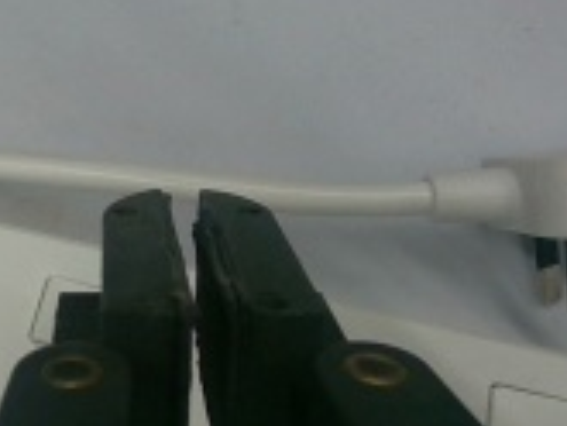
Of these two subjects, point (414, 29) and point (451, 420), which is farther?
point (414, 29)

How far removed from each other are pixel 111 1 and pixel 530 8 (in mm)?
113

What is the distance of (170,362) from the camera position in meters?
0.075

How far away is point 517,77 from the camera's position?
208 mm

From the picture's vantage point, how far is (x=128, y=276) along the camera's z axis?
0.261ft

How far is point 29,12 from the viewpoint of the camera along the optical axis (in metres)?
0.203

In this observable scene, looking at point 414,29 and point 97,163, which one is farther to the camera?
point 414,29

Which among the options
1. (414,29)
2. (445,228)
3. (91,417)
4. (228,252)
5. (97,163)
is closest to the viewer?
(91,417)

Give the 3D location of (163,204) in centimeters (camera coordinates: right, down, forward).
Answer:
(-1.6, -0.1, 9.7)

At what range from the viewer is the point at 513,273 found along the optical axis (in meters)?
0.188

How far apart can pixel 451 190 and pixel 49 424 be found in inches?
4.74

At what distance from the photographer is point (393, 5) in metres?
0.213

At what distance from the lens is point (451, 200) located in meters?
0.166

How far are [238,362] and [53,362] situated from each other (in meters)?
0.019

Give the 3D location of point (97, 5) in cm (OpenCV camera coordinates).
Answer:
(-5.2, -5.9, 20.5)

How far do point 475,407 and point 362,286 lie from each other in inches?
1.64

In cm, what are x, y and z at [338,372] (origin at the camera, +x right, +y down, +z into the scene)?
(0.5, 1.5, 7.2)

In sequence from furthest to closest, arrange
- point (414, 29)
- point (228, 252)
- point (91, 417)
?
point (414, 29) → point (228, 252) → point (91, 417)

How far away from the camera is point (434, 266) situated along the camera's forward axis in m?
0.186

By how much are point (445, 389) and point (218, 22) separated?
155 mm

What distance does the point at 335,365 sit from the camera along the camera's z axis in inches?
2.89

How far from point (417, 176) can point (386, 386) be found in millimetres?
128
